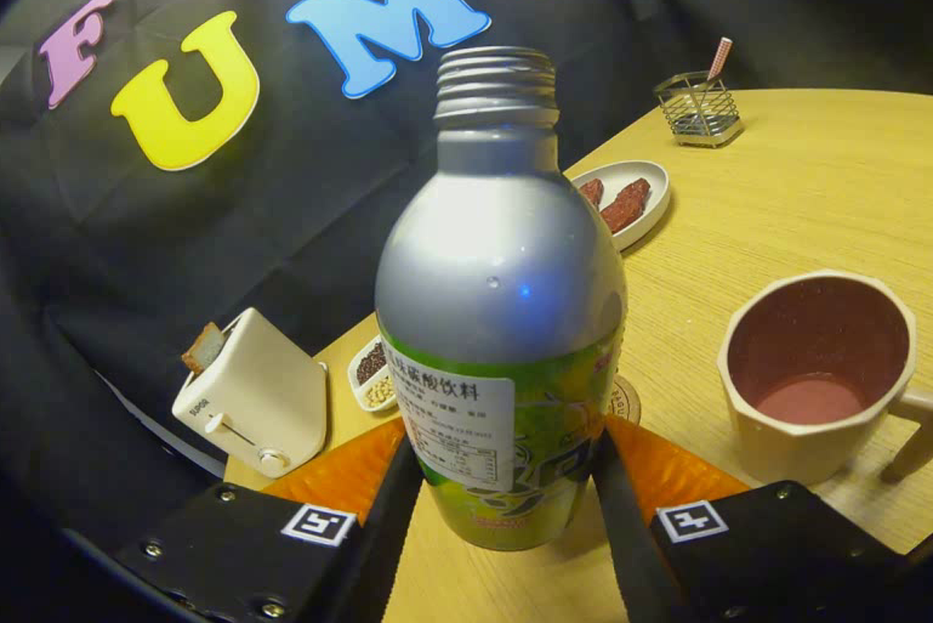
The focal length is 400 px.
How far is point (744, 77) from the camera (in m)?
0.72
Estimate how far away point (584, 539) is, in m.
0.16
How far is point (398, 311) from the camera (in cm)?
8.2
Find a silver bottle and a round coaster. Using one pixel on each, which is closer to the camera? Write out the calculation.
Silver bottle: at (499, 272), depth ≈ 7.6 cm
Round coaster: at (623, 396), depth ≈ 24.7 cm
Compare the depths: 7.6 < 24.7
Closer: silver bottle
